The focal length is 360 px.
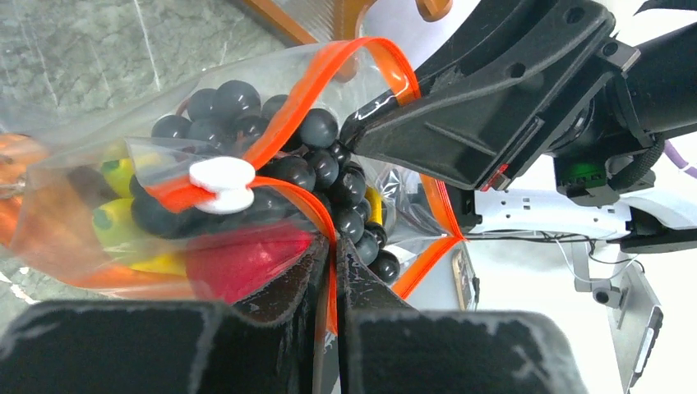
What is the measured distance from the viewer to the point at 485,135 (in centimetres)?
18.6

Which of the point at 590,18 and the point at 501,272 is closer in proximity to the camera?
the point at 590,18

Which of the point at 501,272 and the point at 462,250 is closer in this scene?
the point at 462,250

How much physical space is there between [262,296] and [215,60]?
1.044ft

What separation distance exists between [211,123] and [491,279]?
1029 millimetres

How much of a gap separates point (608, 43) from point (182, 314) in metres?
0.20

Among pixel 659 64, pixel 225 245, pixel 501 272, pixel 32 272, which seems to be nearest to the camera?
pixel 225 245

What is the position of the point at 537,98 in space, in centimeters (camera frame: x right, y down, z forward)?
(9.2, -4.9, 17.2)

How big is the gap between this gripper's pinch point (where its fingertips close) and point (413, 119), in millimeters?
66

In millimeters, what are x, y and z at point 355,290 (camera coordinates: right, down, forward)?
(2, 22, 86)

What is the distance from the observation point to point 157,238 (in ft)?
0.50

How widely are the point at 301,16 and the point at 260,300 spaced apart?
0.46 meters

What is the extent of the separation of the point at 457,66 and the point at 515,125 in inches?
1.67

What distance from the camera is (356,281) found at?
0.306 feet

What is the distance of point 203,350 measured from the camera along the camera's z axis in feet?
0.10

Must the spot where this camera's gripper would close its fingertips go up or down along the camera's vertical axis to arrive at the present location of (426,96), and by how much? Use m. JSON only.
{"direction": "up", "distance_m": 0.064}

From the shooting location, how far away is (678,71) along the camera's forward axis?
183mm

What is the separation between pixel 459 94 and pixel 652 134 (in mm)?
144

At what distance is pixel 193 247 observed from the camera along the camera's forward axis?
15.0 centimetres

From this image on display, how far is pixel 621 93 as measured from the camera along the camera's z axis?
0.663 feet

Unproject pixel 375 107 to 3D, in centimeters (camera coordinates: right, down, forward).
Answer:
(1.3, -4.2, 16.3)

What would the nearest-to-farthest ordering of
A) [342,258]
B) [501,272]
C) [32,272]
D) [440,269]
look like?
[342,258] < [32,272] < [440,269] < [501,272]

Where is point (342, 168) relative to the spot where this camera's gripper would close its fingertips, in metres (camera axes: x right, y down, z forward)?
(0.004, -0.032, 0.018)

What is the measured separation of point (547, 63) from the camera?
158mm

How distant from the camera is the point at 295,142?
0.16m

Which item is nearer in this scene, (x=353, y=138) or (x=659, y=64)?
(x=353, y=138)

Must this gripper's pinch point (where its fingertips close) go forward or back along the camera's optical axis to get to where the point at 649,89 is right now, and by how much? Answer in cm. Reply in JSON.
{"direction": "forward", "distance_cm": 4.3}
